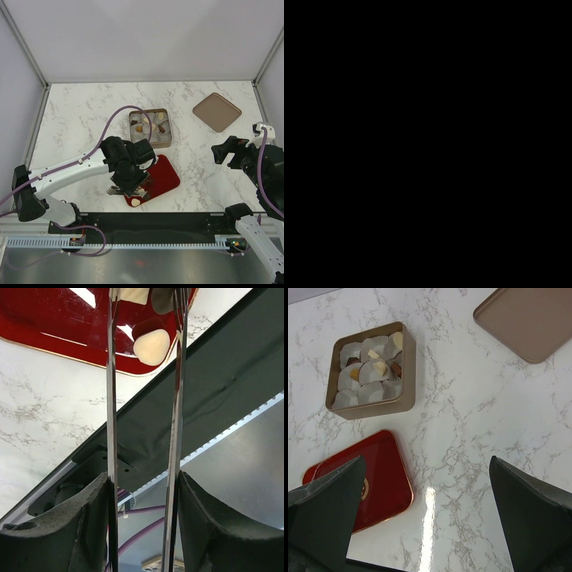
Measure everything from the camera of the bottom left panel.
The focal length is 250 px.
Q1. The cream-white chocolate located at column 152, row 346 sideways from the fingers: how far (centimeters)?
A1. Right: 0.8 centimetres.

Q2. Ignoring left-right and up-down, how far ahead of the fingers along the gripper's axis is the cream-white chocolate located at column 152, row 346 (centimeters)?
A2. 13.3 centimetres.

